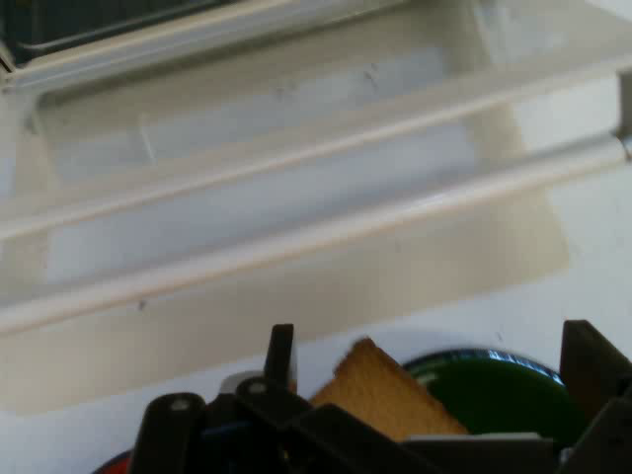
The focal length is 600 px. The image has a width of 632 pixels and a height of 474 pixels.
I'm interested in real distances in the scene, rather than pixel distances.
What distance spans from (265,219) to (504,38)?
0.798 ft

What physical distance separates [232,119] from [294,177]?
80 mm

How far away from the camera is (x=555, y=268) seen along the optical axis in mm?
401

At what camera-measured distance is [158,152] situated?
489 mm

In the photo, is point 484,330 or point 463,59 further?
point 463,59

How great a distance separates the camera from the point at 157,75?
20.84 inches

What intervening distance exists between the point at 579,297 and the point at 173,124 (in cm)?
33.7

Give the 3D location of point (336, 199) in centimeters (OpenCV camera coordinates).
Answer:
(1.5, -2.7, 44.7)

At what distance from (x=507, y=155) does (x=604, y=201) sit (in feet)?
0.245

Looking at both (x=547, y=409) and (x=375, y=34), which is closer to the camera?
(x=547, y=409)

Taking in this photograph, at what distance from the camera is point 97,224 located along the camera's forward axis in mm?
461

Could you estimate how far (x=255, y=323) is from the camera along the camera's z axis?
1.334ft

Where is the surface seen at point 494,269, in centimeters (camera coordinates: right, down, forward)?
(12.0, 2.2, 40.6)

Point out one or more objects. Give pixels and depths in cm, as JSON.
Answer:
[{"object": "dark green bowl", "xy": [507, 390], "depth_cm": 35.7}]

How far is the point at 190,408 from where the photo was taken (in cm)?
11.8

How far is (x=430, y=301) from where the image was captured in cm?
40.0

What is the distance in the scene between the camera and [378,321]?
39.7 cm

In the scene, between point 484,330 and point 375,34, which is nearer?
point 484,330
